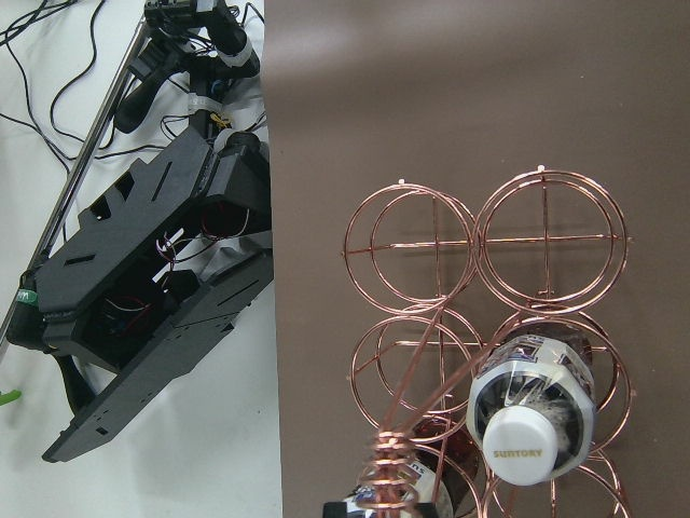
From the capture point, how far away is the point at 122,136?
2.298 ft

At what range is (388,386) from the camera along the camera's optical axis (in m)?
0.47

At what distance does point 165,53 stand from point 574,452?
571 mm

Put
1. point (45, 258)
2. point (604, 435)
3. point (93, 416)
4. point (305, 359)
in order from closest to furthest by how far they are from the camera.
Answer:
point (604, 435)
point (305, 359)
point (93, 416)
point (45, 258)

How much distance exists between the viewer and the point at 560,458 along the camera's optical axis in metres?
0.25

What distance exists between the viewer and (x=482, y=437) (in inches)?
10.61

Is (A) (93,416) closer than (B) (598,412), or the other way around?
(B) (598,412)

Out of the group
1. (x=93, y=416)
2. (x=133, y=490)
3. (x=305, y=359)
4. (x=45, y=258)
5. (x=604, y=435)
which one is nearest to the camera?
(x=604, y=435)

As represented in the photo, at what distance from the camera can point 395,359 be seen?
0.46 m

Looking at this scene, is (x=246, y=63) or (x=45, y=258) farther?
(x=45, y=258)

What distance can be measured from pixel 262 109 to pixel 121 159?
0.759ft

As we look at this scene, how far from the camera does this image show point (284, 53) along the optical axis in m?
0.49

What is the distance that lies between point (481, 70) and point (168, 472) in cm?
63.8

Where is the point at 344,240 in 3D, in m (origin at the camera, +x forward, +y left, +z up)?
(0.470, 0.001, 0.020)

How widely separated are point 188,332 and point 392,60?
0.34 metres

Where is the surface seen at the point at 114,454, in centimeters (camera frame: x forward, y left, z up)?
(72.9, 33.6, -28.1)

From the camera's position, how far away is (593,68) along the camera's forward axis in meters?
0.39

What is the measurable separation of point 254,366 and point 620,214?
0.44 metres

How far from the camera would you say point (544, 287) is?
414mm

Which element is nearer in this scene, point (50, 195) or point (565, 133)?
point (565, 133)

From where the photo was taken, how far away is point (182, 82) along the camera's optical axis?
65.6 centimetres

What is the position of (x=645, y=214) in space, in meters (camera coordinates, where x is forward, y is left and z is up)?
(0.386, -0.231, 0.037)

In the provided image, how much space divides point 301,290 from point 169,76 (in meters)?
0.35
